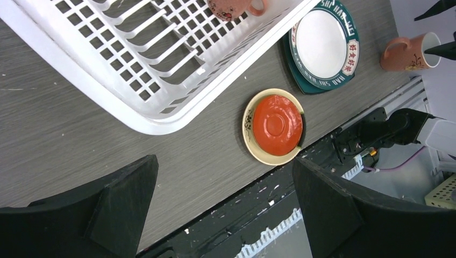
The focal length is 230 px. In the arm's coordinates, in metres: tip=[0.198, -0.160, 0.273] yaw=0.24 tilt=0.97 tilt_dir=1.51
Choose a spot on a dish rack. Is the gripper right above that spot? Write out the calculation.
Dish rack: at (86, 34)
Where the gripper would land: (162, 145)
Gap right in the picture ≈ -0.113 m
Gap up in the picture ≈ 0.164 m
Picture right, in the arm's axes = (cos(yaw), sin(yaw)) = (cos(0.24), sin(0.24)) = (0.971, 0.238)
Picture up, in the arm's axes = (-sin(yaw), cos(yaw)) = (-0.238, 0.971)
Move = gap right · picture right + gap up · picture up = -0.113 · (0.971, 0.238) + 0.164 · (-0.238, 0.971) = (-0.149, 0.132) m
Goal = tip + move = (0.198, -0.160) + (-0.149, 0.132) = (0.049, -0.028) m
Distance to move = √((-0.149)² + 0.132²) = 0.199 m
Lined up (within 0.02 m)? 0.199 ≥ 0.02, so no
